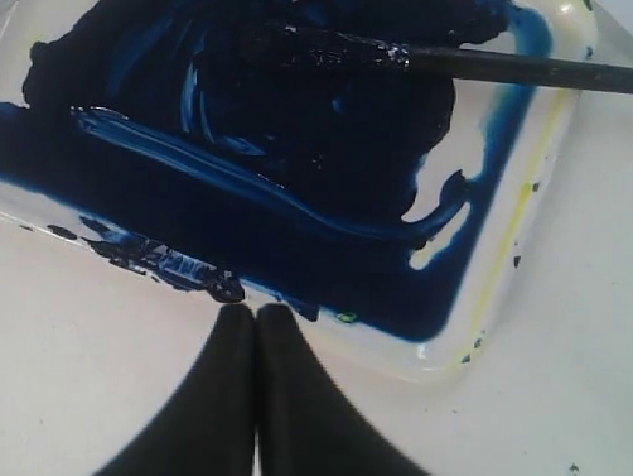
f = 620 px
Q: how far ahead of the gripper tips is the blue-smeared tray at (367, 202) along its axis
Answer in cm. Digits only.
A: 16.4
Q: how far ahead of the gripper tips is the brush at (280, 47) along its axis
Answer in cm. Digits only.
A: 19.0
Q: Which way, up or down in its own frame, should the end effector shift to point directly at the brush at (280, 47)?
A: up
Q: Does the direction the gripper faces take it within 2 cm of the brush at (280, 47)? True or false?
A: false
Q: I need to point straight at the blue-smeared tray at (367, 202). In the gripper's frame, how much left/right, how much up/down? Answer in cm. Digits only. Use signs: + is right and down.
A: (+5.4, +3.6)
